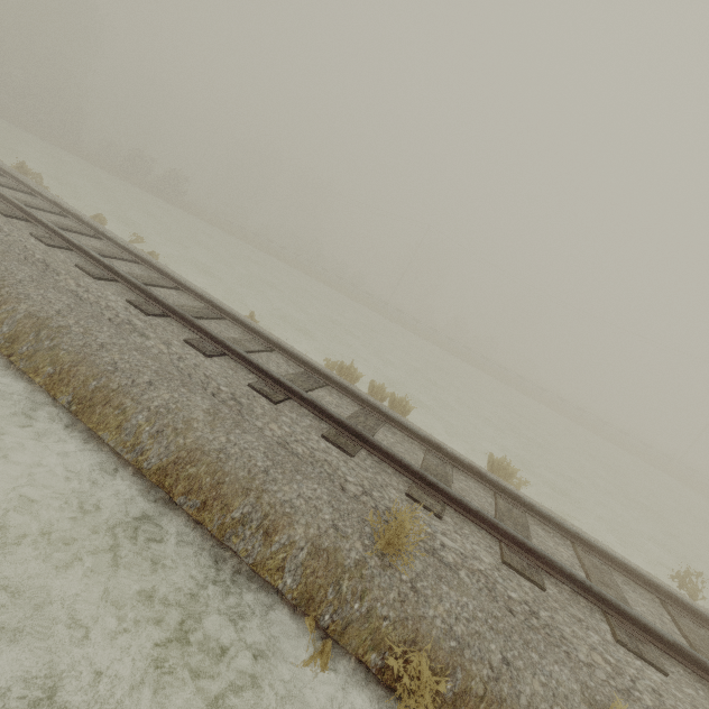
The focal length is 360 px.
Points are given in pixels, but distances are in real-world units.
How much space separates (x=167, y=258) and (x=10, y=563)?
15793 mm

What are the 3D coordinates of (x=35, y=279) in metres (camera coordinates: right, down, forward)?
(-5.12, -1.20, 5.75)

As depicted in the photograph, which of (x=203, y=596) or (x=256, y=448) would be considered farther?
(x=256, y=448)

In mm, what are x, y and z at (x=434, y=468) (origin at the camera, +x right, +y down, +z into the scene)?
(1345, 1905, 6012)

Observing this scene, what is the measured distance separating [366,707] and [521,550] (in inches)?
109

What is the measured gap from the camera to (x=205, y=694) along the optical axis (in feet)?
9.83

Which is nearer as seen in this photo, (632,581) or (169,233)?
(632,581)

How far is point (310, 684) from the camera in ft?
10.4

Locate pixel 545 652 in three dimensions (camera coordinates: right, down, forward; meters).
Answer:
(1.96, 3.05, 3.68)

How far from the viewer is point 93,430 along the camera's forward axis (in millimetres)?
4226

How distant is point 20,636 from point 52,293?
473 cm

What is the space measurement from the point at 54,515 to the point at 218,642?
212 cm

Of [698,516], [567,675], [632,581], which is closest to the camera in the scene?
[567,675]

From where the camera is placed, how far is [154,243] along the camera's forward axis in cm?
1777

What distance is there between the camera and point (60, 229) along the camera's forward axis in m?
7.43

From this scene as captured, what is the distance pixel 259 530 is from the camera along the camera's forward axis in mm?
3738

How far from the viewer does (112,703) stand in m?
2.70

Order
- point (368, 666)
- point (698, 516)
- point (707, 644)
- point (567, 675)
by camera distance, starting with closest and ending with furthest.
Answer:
point (368, 666), point (567, 675), point (707, 644), point (698, 516)

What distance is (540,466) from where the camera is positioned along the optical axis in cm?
1490

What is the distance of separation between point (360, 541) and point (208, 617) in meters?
1.60

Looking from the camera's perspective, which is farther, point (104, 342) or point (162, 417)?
point (104, 342)
